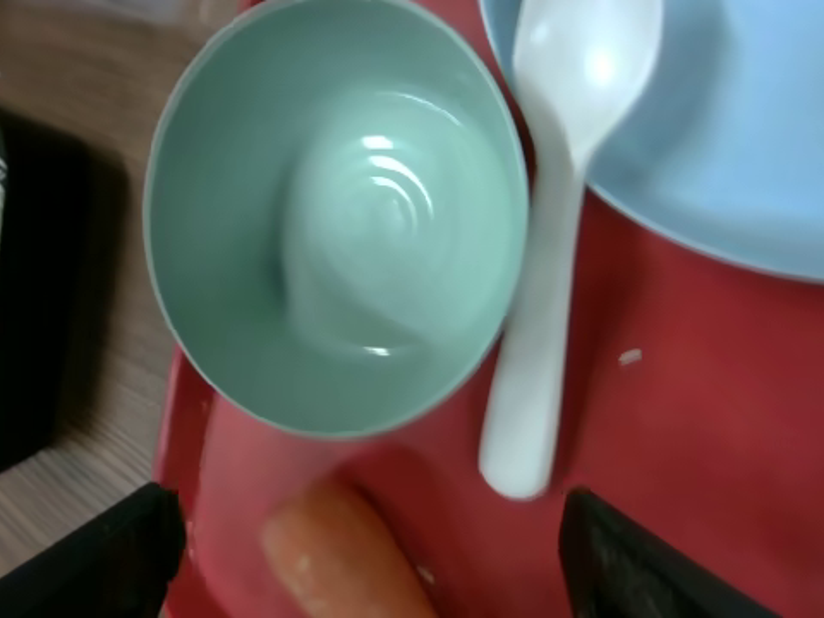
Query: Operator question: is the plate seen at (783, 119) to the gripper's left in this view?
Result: no
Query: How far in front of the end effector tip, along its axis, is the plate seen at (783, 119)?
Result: Looks like 7.5 centimeters.
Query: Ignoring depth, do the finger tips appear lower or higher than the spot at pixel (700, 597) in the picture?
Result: In the picture, the finger tips appear higher than the spot at pixel (700, 597).
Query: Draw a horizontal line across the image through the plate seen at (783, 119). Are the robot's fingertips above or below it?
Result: The robot's fingertips appear below the plate seen at (783, 119) in the image.
